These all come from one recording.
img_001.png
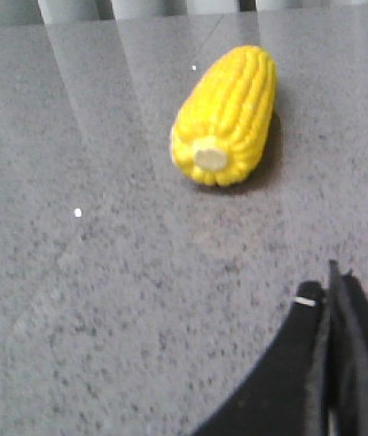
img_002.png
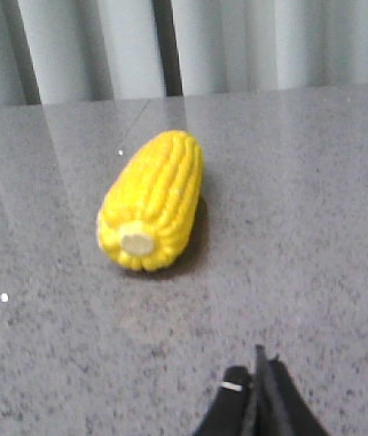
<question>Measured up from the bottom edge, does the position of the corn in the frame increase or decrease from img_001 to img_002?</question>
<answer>decrease</answer>
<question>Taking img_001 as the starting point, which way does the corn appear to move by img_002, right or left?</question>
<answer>left</answer>
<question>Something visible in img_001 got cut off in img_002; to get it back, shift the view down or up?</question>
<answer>down</answer>
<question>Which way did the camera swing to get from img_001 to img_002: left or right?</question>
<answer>right</answer>
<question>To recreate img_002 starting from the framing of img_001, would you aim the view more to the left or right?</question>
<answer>right</answer>
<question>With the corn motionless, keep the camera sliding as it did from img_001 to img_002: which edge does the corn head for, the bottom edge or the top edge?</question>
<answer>the bottom edge</answer>
